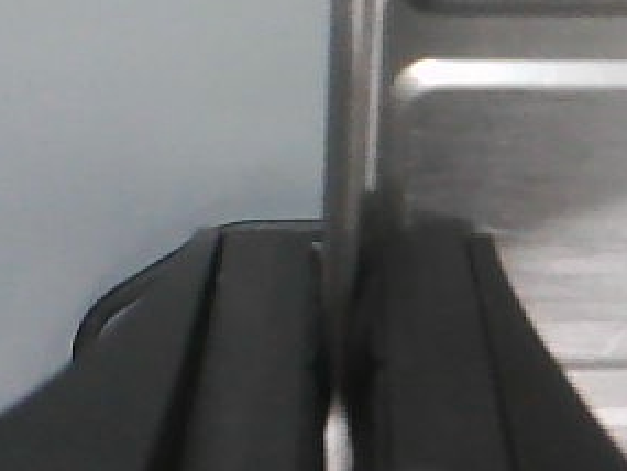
[request] How far is pixel <339, 113> from me, looking through this camera? Use mm.
[reply] 123 mm
[request] Tell which is farther away: pixel <9, 27> or pixel <619, 307>.
[reply] pixel <9, 27>
[request] From where the camera is, is pixel <133, 452> the more distant one compared to pixel <557, 20>? (Y/N)
[reply] N
[request] please estimate depth for pixel <579, 443>
Use mm.
[reply] 86 mm
